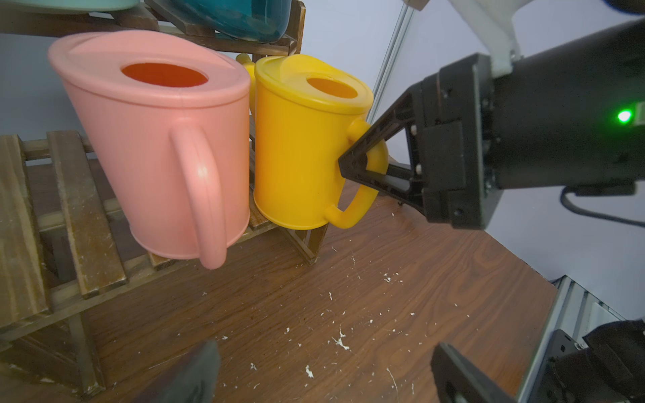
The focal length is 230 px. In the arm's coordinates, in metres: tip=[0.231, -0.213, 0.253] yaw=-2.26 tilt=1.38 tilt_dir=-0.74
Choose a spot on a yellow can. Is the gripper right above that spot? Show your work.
Yellow can: at (310, 102)
Going straight down, the gripper lands: below the image
Error right in the image: about -0.022 m
Error up in the image: about 0.129 m
Image right, in the arm's axes = (cos(yaw), sin(yaw)) = (cos(-2.26), sin(-2.26)) = (-0.636, -0.772)
Image up, in the arm's axes = (-sin(yaw), cos(yaw)) = (0.772, -0.636)
Move = error right * image right + error up * image up = -0.022 * (-0.636, -0.772) + 0.129 * (0.772, -0.636) = (0.114, -0.065) m
Target = tip + move = (0.231, -0.213) + (0.114, -0.065) = (0.345, -0.278) m
Distance to move = sqrt(0.114^2 + (-0.065)^2) = 0.131 m
Lined up (within 0.02 m)? 0.131 >= 0.02, so no
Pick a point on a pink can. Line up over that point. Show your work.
Pink can: at (158, 94)
Going straight down, the gripper lands: below the image
Error right in the image: about -0.091 m
Error up in the image: about 0.071 m
Image right, in the arm's axes = (cos(yaw), sin(yaw)) = (cos(-2.26), sin(-2.26)) = (-0.636, -0.772)
Image up, in the arm's axes = (-sin(yaw), cos(yaw)) = (0.772, -0.636)
Move = error right * image right + error up * image up = -0.091 * (-0.636, -0.772) + 0.071 * (0.772, -0.636) = (0.113, 0.025) m
Target = tip + move = (0.231, -0.213) + (0.113, 0.025) = (0.344, -0.188) m
Distance to move = sqrt(0.113^2 + 0.025^2) = 0.116 m
Already lined up (within 0.02 m)? 0.116 >= 0.02, so no
